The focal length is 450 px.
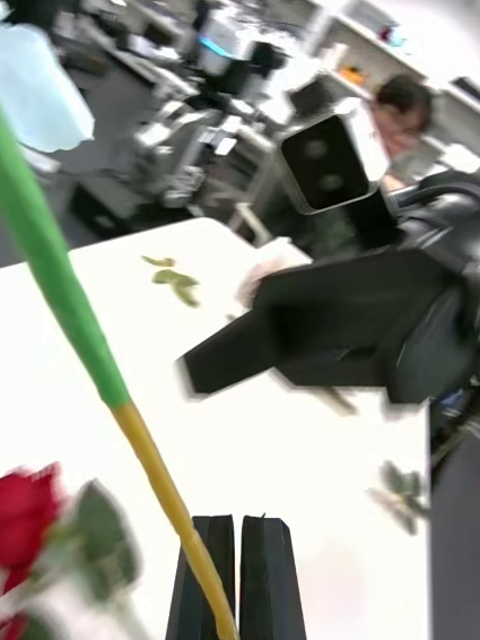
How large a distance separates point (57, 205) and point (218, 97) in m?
1.013

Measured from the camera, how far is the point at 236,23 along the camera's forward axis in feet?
6.493

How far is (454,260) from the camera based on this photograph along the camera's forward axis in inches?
6.86

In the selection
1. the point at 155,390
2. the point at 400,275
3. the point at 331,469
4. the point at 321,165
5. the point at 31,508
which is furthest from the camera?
the point at 331,469

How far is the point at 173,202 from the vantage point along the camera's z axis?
2441mm

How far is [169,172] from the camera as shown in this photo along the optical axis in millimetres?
2308

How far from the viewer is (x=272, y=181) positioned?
1579mm

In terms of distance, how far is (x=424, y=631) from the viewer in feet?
1.736

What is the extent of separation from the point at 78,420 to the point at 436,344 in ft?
1.422

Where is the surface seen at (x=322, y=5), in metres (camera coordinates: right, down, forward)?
(0.955, -3.647, 4.984)

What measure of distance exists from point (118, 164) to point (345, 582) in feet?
10.564

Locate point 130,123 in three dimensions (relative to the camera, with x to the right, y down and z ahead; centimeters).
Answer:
(-104.3, -187.2, 415.5)

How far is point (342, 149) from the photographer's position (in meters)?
0.199

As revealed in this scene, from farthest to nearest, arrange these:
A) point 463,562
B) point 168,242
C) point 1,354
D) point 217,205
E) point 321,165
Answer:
point 217,205 > point 463,562 > point 168,242 > point 1,354 > point 321,165

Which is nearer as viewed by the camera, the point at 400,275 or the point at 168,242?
the point at 400,275

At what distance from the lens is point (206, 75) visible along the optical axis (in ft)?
6.915

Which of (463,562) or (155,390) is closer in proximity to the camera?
(155,390)

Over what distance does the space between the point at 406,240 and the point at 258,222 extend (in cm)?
139.1

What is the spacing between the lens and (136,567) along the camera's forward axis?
15.98 inches

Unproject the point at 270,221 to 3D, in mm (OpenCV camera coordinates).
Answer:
(106, -346, 1540)

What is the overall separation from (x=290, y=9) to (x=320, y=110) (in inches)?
239.53

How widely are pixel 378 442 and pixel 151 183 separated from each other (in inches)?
76.07

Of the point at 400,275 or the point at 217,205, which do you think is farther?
the point at 217,205
